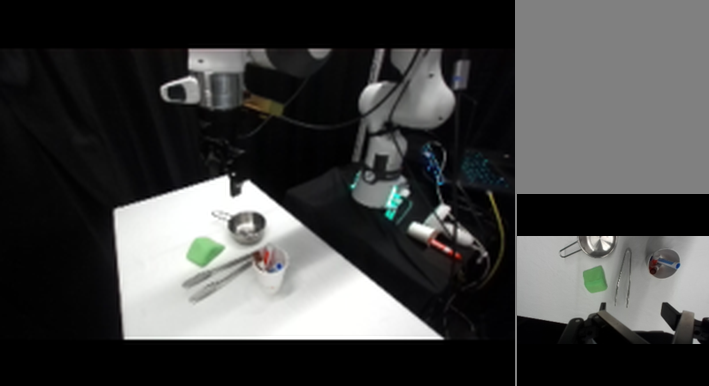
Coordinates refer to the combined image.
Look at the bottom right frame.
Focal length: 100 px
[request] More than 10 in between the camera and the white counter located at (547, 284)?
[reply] Yes
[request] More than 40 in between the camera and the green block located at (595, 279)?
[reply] No
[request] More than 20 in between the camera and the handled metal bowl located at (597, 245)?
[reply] No
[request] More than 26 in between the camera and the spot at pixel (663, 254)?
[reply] No
